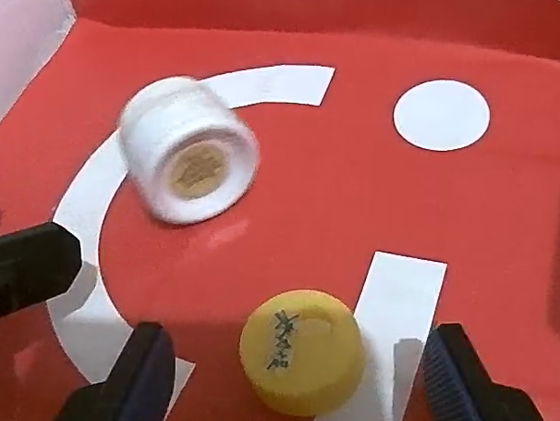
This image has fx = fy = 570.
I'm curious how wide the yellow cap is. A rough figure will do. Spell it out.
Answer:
Three centimetres.
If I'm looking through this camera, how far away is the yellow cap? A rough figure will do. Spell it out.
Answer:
Thirteen centimetres.
